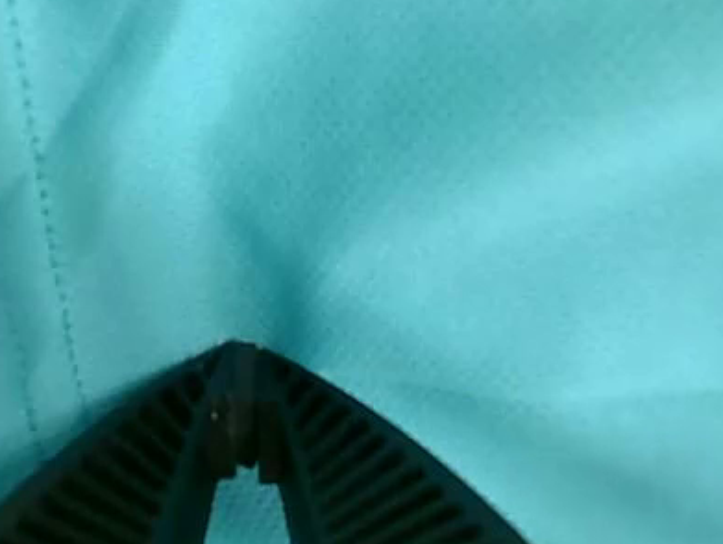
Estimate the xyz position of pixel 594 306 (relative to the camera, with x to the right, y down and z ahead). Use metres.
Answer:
(0.035, 0.005, 0.130)

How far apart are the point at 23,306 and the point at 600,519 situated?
0.098m

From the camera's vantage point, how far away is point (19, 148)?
11.2 cm

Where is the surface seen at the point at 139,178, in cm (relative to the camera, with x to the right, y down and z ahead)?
(-3.1, -1.3, 11.5)

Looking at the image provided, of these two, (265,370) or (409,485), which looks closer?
(409,485)

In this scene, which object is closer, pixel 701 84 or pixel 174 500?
pixel 174 500

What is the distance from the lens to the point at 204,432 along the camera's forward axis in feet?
0.355

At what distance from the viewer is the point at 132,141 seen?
0.113 meters

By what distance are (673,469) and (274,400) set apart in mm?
70

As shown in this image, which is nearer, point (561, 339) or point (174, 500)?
point (174, 500)

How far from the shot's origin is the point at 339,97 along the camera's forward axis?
0.377 ft

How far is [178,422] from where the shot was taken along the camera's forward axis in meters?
0.110

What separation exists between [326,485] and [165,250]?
0.140 ft

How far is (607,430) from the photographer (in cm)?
13.7

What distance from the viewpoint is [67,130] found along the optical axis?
0.112 metres

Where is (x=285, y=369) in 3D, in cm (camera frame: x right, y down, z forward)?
(-1.1, 1.4, 12.0)

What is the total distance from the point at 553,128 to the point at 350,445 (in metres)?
0.053

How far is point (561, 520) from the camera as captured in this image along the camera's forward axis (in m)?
0.142

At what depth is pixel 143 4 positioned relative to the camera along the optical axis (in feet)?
0.352

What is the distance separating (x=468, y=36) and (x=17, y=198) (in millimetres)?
66
